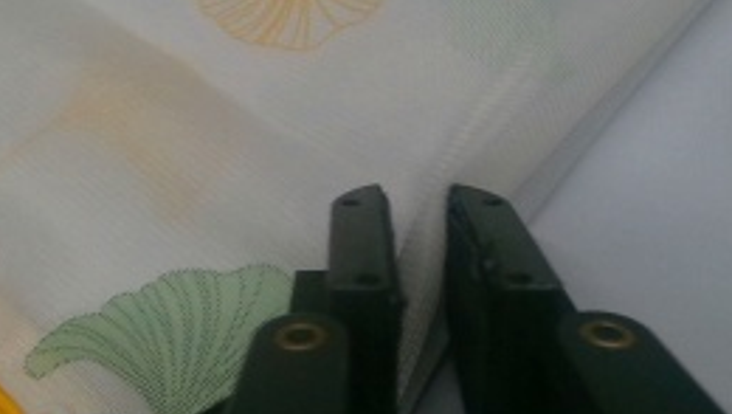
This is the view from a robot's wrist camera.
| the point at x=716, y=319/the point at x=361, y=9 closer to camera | The point at x=716, y=319. |
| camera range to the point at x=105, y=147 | 155 mm. |
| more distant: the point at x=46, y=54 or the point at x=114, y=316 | The point at x=46, y=54. |
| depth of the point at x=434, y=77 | 160 mm. |
